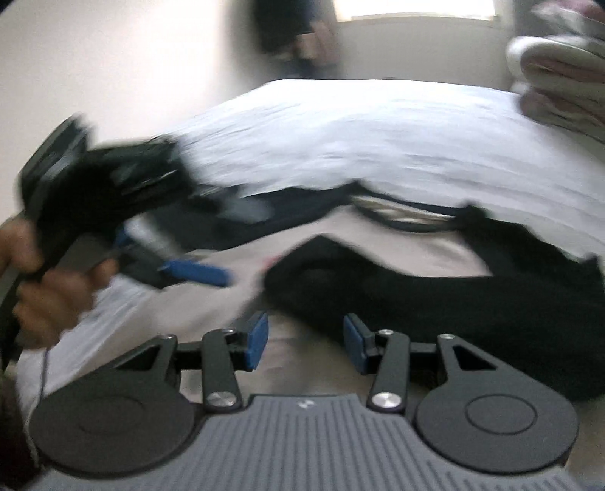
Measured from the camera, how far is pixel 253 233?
31.9cm

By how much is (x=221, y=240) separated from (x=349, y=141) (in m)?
0.34

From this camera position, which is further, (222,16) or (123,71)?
(222,16)

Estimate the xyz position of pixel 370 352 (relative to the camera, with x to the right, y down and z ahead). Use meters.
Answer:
(0.023, 0.035, 0.092)

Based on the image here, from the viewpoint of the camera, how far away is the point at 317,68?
2187 mm

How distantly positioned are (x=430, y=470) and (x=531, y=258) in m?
0.26

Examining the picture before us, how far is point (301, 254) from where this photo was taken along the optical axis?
26.3 cm

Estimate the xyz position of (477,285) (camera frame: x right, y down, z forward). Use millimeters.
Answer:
(136, 27, 191)

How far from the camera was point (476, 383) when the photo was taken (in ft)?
0.18

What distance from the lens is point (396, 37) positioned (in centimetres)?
176.1

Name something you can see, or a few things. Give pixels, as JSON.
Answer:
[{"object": "bright window", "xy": [412, 8]}]

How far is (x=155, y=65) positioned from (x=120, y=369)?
2.16 m

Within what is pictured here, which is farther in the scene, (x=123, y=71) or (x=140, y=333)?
(x=123, y=71)

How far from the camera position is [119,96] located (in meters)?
1.34

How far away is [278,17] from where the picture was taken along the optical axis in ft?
5.79

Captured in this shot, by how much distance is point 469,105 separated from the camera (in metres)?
0.68

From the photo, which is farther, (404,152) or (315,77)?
(315,77)

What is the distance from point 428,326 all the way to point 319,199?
218 mm
